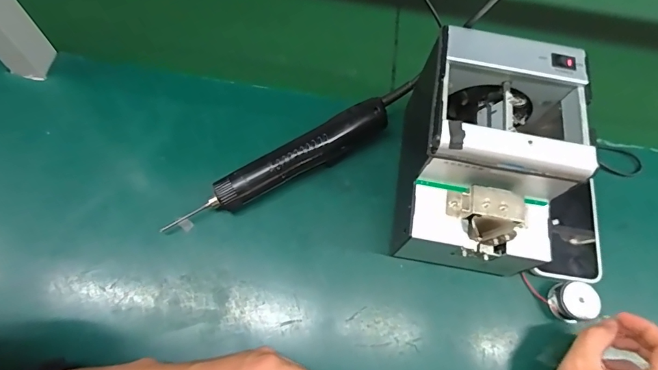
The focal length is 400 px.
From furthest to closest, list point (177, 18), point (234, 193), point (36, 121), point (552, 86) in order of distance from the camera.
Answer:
point (177, 18) > point (36, 121) > point (234, 193) > point (552, 86)

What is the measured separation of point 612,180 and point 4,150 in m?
0.681

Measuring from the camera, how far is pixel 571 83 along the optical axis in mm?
338

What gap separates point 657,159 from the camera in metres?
0.480

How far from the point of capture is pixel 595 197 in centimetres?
44.5

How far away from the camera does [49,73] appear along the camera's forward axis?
46.2cm

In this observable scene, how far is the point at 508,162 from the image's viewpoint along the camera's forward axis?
31.2 cm

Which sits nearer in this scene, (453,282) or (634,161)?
(453,282)

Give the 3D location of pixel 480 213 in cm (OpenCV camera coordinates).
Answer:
(12.6, 2.4, 33.3)

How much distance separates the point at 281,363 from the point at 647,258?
41.2 cm

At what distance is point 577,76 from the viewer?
0.339 m

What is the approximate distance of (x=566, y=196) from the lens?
46.9cm

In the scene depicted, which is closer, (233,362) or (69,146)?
(233,362)

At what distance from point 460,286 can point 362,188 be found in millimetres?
145

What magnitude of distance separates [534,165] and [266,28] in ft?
1.285

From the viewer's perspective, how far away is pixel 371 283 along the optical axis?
41.4cm

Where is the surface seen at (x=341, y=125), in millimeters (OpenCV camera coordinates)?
(14, -63, 426)

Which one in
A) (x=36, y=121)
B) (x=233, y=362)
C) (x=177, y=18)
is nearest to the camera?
(x=233, y=362)

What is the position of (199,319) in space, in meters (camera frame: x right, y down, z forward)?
(-0.124, 0.129, 0.385)

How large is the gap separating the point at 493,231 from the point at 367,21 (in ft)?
1.122

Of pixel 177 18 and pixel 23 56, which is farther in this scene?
pixel 177 18

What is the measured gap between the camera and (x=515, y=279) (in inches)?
16.44

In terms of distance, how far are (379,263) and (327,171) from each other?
116mm
